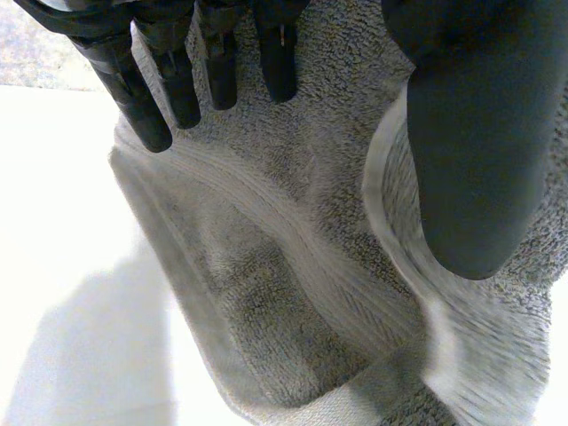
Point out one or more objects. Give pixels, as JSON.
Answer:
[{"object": "towel", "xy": [293, 267]}]

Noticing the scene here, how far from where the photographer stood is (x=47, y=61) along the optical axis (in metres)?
0.480
